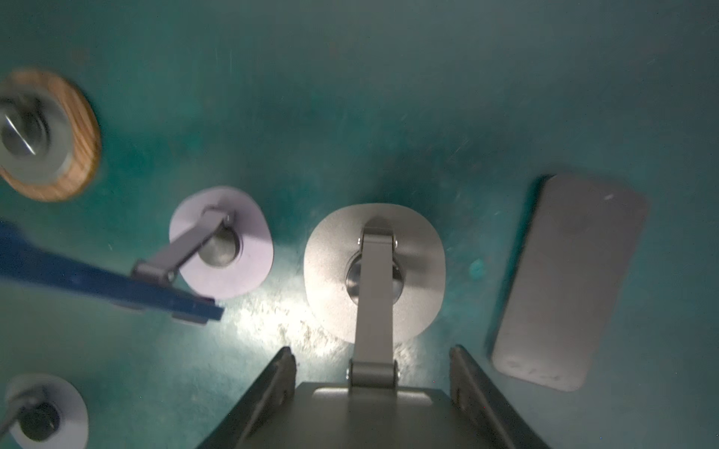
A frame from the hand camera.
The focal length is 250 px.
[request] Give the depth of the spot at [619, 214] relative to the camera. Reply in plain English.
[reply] It's 18.2 cm away.
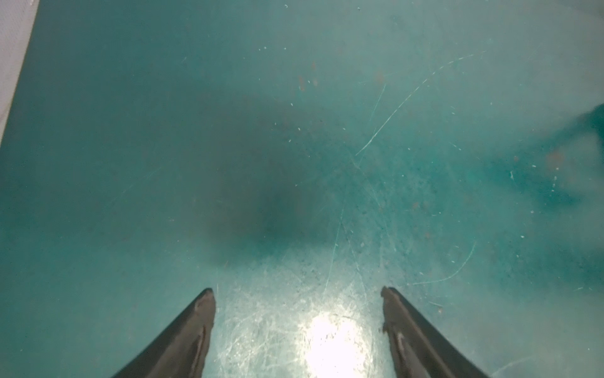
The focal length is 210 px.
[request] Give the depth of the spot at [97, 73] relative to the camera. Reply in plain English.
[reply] It's 14.6 cm away.
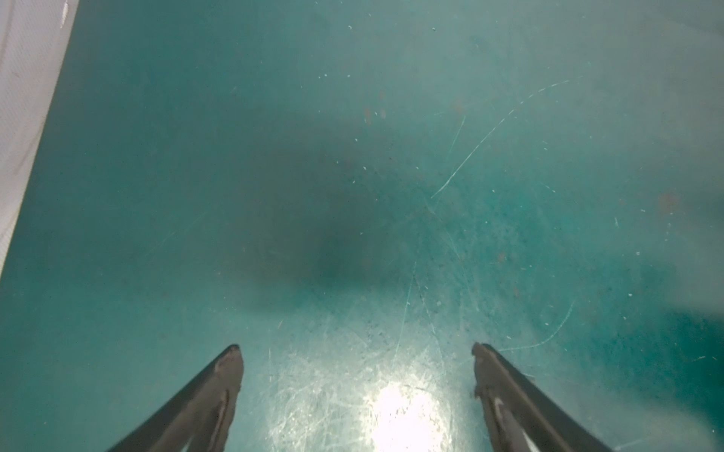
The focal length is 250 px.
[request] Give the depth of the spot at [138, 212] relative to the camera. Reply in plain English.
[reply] It's 14.9 cm away.
